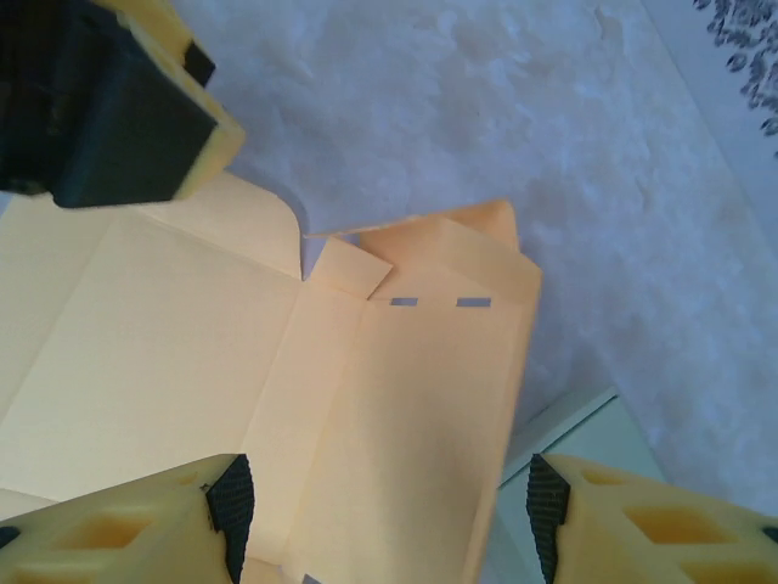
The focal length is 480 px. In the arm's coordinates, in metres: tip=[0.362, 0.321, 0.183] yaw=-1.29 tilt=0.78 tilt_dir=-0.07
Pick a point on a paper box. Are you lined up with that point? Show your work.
Paper box: pixel (168, 340)
Going straight down, the gripper lands at: (285, 448)
Gap right in the picture ≈ -0.063 m
Gap up in the picture ≈ 0.053 m
Picture right, in the arm's axes = (cos(yaw), sin(yaw)) = (cos(-1.29), sin(-1.29)) = (0.277, -0.961)
Picture up, in the arm's axes = (-sin(yaw), cos(yaw)) = (0.961, 0.277)
Move = gap right · picture right + gap up · picture up = -0.063 · (0.277, -0.961) + 0.053 · (0.961, 0.277) = (0.033, 0.075) m
Goal = tip + move = (0.362, 0.321) + (0.033, 0.075) = (0.395, 0.396) m
Distance to move = √(0.033² + 0.075²) = 0.082 m
Lined up (within 0.02 m)? 0.082 ≥ 0.02, so no
